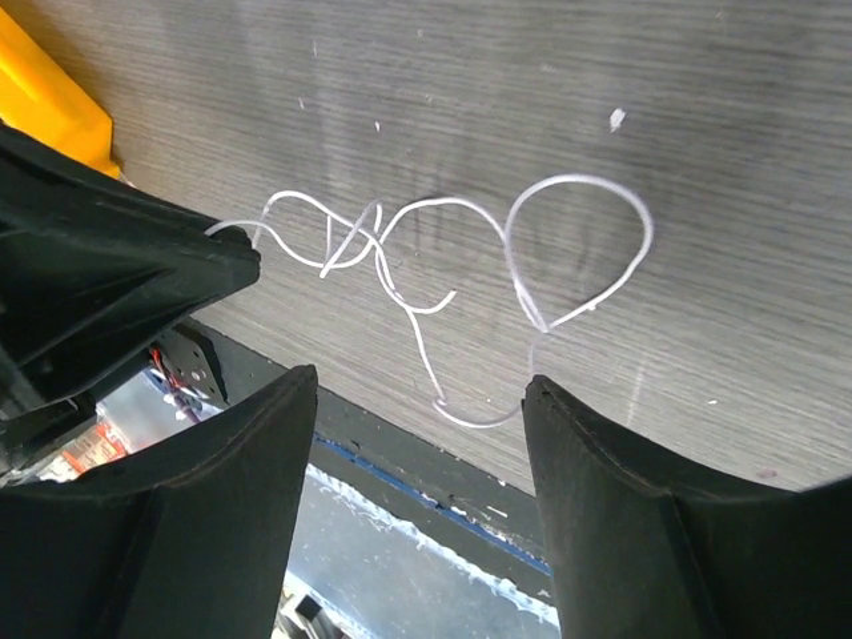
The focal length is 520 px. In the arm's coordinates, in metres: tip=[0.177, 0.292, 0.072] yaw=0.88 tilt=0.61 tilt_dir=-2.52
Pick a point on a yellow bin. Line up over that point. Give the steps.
Yellow bin: pixel (43, 103)
Going straight down, the gripper lands at: (512, 281)
Offset right in the image ≈ -0.219 m
Offset up in the image ≈ 0.031 m
Image right, in the arm's axes = (cos(yaw), sin(yaw)) = (cos(0.88), sin(0.88)) = (0.637, 0.771)
Image up, in the arm's axes = (-sin(yaw), cos(yaw)) = (-0.771, 0.637)
Move = offset right × image right + offset up × image up = -0.219 × (0.637, 0.771) + 0.031 × (-0.771, 0.637) = (-0.163, -0.149) m
Goal = tip + move = (0.177, 0.292) + (-0.163, -0.149) = (0.014, 0.143) m
Length of the move = √((-0.163)² + (-0.149)²) = 0.221 m
Lined up before moving (within 0.02 m)? 0.221 ≥ 0.02, so no
